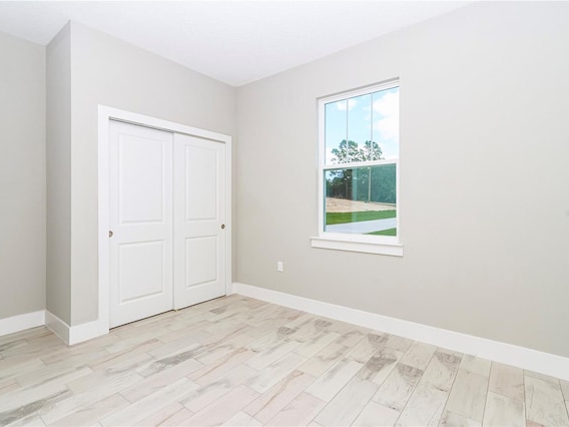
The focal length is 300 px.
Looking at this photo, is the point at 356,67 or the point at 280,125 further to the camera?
the point at 280,125

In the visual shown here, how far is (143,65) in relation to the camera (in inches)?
124

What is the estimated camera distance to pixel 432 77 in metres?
2.66

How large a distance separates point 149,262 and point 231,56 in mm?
2436

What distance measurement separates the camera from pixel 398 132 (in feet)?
9.60

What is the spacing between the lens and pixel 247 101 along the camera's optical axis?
13.3 ft

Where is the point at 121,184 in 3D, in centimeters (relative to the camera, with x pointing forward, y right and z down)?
(302, -165, -29)

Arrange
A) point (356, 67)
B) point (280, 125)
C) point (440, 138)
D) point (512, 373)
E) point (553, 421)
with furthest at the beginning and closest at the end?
1. point (280, 125)
2. point (356, 67)
3. point (440, 138)
4. point (512, 373)
5. point (553, 421)

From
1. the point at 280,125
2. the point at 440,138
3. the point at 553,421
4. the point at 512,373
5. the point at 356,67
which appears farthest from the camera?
the point at 280,125

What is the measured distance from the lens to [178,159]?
3509 mm

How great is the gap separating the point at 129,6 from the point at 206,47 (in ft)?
2.62

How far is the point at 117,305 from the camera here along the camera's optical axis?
3.00m

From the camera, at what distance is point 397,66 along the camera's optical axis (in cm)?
284

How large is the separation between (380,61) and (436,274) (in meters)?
2.07

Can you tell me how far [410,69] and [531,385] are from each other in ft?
8.64

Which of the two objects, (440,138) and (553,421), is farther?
(440,138)

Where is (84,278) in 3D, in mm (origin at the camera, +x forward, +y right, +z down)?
(2759, -1845, 596)

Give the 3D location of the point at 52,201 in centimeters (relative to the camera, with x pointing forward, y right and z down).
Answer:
(298, -231, -12)

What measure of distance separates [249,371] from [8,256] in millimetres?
2611

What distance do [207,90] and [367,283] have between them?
2.99 m

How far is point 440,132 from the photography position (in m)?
2.63

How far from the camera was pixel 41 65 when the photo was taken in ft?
9.99
